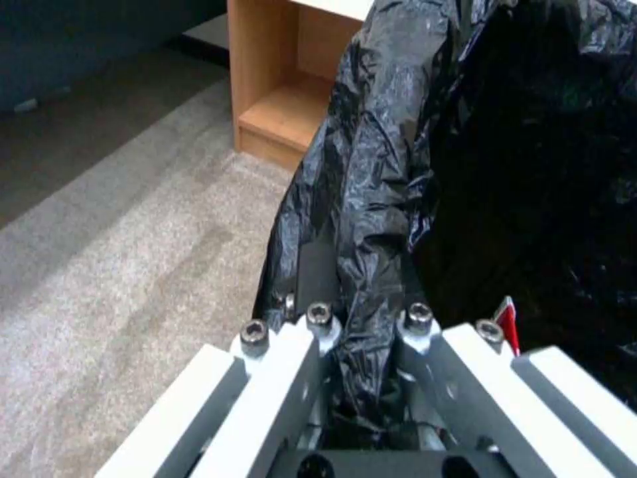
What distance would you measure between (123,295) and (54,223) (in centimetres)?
20.5

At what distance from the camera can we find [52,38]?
0.46 metres

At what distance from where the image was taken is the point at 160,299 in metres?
0.51

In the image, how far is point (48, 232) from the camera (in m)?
0.56

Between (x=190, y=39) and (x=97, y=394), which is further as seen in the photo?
(x=190, y=39)

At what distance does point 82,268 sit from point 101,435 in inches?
9.29

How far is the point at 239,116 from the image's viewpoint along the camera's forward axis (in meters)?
0.75

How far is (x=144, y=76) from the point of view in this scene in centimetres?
96.6

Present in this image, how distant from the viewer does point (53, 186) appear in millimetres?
635

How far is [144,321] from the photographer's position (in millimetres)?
484

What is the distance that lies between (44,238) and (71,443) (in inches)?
12.33

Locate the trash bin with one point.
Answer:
[425, 153]

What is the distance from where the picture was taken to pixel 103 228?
23.10 inches

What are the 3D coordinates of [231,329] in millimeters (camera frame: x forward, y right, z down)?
(494, -132, 106)

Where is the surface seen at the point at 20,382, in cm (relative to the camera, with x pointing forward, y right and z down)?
(41.0, -38.3, 14.0)

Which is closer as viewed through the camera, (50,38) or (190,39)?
(50,38)

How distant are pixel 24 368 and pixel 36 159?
0.42 meters

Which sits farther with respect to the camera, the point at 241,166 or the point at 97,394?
the point at 241,166
